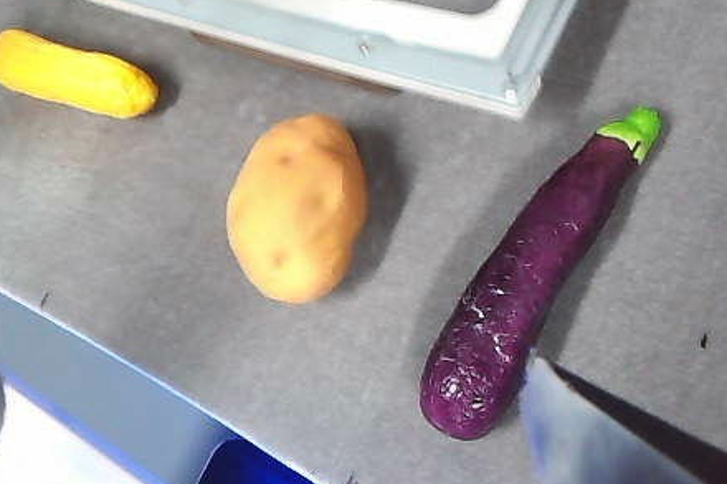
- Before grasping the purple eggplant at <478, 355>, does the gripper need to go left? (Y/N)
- N
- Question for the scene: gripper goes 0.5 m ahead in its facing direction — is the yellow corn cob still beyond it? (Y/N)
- N
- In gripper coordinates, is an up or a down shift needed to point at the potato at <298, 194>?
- down
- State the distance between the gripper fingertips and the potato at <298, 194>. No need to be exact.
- approximately 0.21 m
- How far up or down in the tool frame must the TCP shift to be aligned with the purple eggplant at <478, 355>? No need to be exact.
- down: 0.09 m
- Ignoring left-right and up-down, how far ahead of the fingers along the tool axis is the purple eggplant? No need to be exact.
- approximately 0.15 m
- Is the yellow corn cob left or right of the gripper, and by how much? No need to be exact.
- left: 0.15 m
